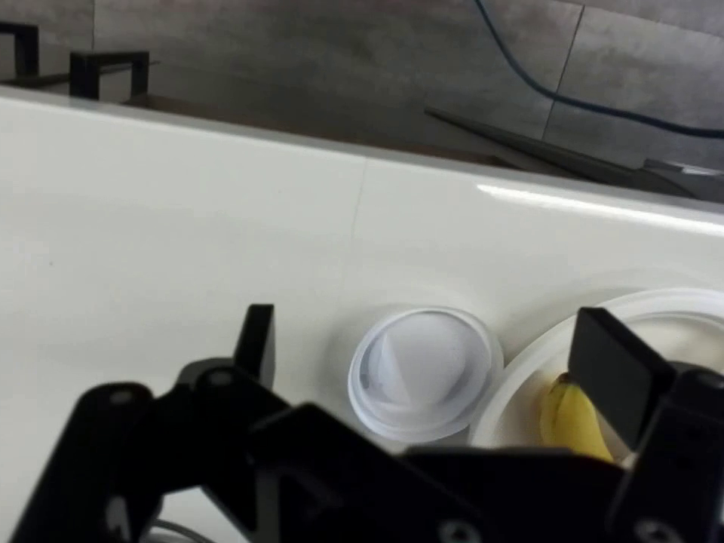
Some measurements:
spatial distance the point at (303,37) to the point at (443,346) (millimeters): 891
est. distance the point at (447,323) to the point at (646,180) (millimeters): 235
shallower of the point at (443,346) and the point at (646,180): point at (443,346)
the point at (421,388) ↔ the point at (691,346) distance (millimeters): 163
